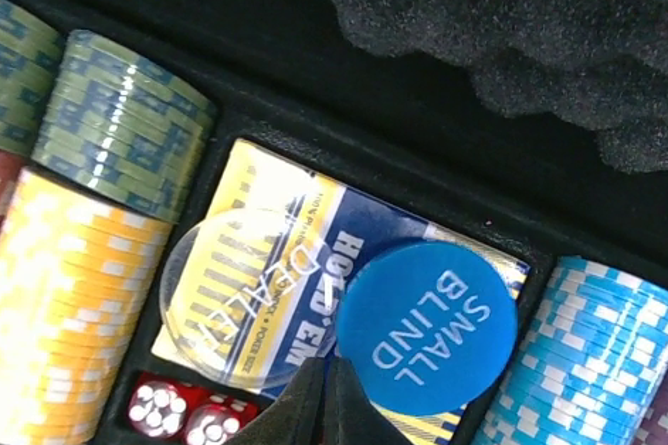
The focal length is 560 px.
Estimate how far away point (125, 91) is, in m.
0.131
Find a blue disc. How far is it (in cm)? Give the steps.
Pixel: (427, 316)
Opposite edges: (380, 255), (475, 397)
Size in pixels = √((475 - 380)² + (397 - 255)²) = 171 px
Real size ≈ 4.6 cm
Depth = focal length · real size / size in pixels = 560 · 4.6 / 171 = 15.1 cm
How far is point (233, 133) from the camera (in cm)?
15.2
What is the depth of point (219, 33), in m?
0.136
